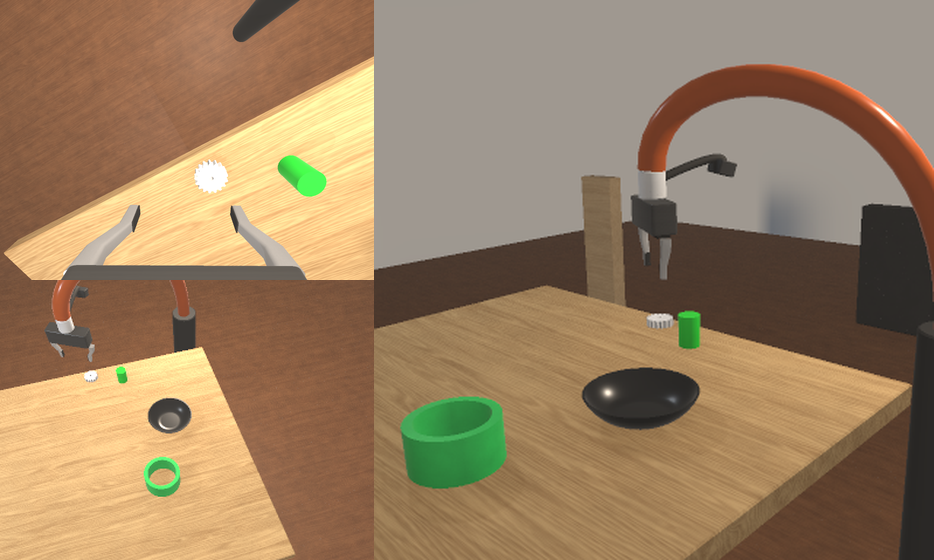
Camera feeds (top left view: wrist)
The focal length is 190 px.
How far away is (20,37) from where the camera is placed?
36.14 inches

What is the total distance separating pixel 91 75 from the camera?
968mm

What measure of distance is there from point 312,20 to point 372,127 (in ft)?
3.081

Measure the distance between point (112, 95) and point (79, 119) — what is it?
0.760ft

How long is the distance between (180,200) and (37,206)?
138.2 cm

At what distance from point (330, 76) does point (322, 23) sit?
259 millimetres

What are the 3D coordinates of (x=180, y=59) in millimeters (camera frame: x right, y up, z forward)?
(-36, 410, 945)

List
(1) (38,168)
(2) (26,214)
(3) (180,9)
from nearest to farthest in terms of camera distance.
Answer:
(3) (180,9)
(1) (38,168)
(2) (26,214)

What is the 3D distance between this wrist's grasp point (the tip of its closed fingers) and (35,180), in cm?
135.7

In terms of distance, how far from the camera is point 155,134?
3.474 ft

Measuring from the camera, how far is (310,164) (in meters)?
0.249

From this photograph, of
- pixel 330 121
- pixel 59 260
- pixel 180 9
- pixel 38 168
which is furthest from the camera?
pixel 38 168

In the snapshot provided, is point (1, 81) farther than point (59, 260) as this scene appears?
Yes

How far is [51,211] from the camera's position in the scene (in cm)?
121.0

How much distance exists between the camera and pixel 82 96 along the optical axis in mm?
999

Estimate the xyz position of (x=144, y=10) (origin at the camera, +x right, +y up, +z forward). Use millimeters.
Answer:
(-201, 616, 884)

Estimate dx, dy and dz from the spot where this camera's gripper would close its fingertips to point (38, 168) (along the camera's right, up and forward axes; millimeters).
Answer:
(-893, -108, 946)

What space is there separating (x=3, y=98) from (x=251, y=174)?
1.344 metres

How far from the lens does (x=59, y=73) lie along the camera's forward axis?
96.6 centimetres

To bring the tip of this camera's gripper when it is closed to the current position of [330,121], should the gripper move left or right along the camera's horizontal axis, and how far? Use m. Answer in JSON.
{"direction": "right", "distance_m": 0.181}

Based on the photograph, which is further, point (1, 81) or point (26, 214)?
point (26, 214)

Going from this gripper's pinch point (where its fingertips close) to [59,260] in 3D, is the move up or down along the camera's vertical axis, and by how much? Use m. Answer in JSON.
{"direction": "down", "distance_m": 0.128}

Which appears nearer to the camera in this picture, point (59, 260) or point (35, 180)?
point (59, 260)

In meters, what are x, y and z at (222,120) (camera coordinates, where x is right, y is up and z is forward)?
(0.198, 0.108, 1.035)

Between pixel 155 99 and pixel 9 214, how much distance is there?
4.048 feet

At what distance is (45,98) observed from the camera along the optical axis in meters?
1.002

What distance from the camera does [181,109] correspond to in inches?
40.05
